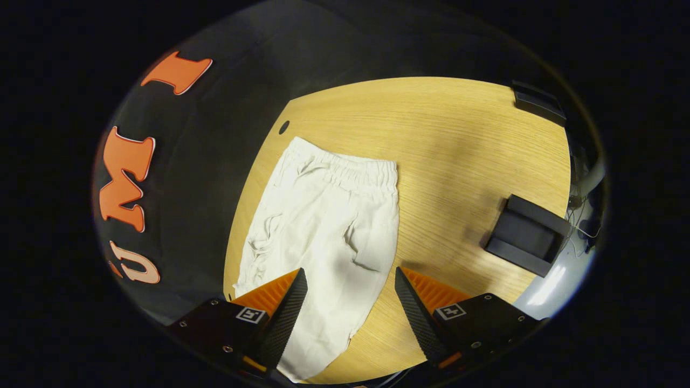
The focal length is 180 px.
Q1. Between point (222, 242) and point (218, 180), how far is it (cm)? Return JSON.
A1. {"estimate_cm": 31.6}

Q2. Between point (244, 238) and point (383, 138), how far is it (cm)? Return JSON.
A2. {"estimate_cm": 49.0}

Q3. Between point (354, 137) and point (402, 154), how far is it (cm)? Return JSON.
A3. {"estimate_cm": 9.8}

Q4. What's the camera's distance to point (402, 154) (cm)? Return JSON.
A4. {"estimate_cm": 19.4}

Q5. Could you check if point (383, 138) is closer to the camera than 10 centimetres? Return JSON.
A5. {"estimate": false}

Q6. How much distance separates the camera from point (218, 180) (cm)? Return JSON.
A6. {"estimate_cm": 48.2}

